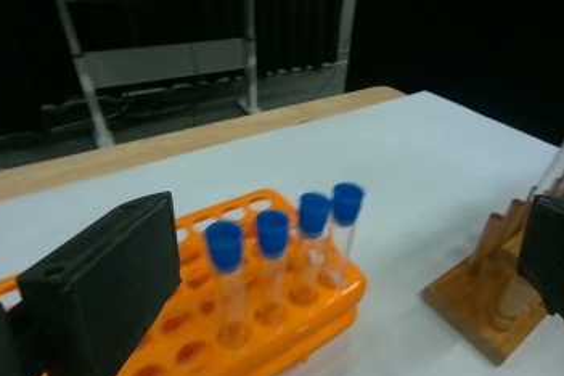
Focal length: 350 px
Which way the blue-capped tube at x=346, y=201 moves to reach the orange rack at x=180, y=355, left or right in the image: left.
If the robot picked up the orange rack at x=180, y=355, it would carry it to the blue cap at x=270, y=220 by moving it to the right in the frame.
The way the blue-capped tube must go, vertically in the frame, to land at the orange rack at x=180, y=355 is down.
